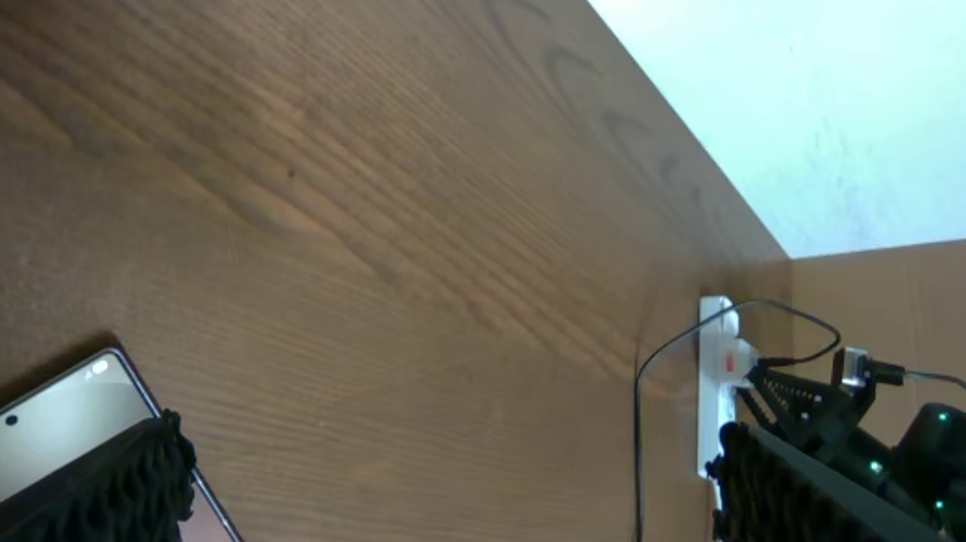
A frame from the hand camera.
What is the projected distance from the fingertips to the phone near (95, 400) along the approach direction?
0.10 metres.
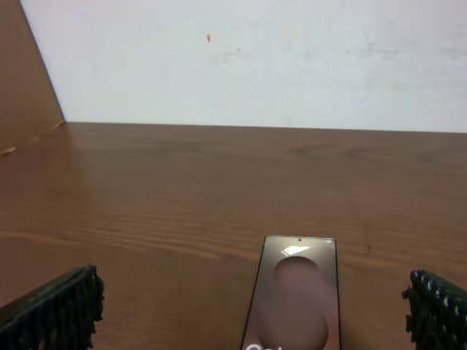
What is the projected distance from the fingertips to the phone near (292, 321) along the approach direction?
0.11 metres.
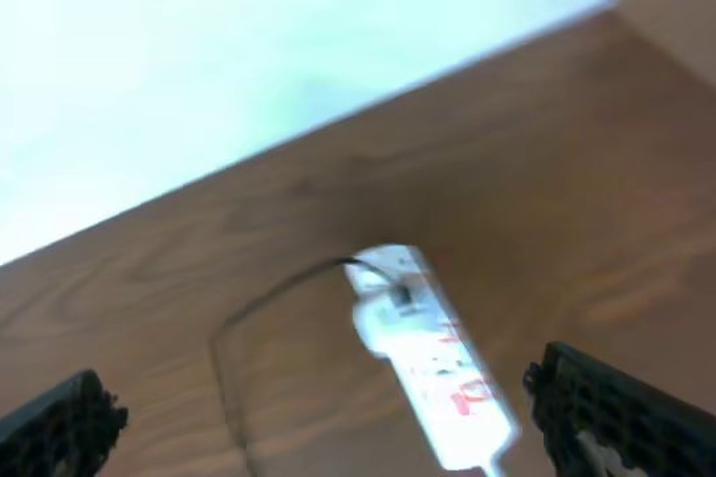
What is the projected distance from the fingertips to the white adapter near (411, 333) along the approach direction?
0.23 metres.
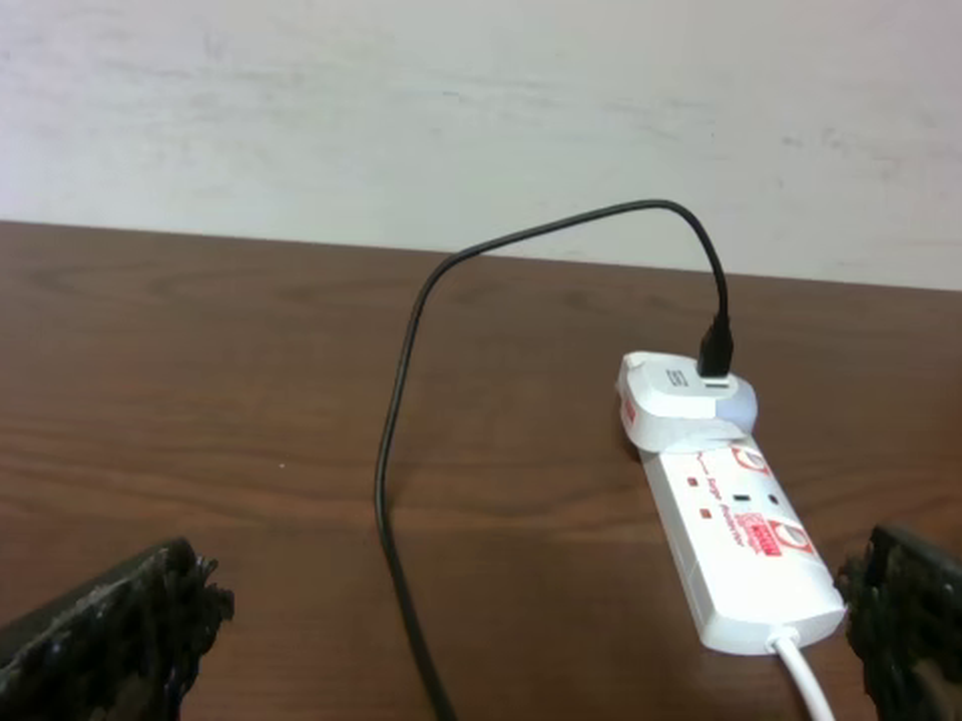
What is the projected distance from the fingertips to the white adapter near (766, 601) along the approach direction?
0.13 metres.
